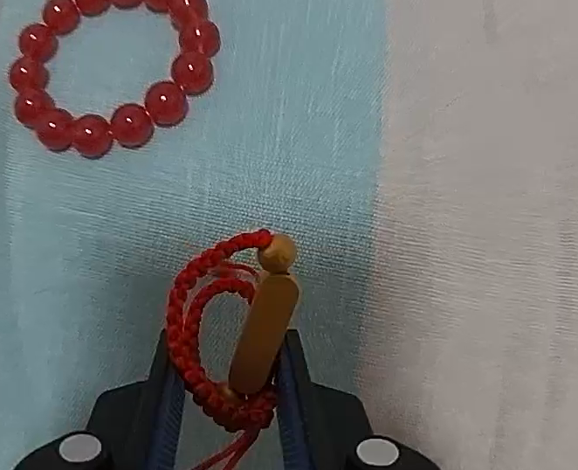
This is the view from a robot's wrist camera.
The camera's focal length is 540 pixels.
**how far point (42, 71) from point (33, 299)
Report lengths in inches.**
Around 3.1 inches

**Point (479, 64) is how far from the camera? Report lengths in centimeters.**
Around 17.9 centimeters

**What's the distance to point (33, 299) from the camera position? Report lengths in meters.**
Around 0.157 meters

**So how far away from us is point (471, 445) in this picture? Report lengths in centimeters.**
Around 15.7 centimeters

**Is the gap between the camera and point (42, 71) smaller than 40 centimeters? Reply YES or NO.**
YES

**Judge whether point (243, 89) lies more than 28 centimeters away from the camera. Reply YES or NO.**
NO

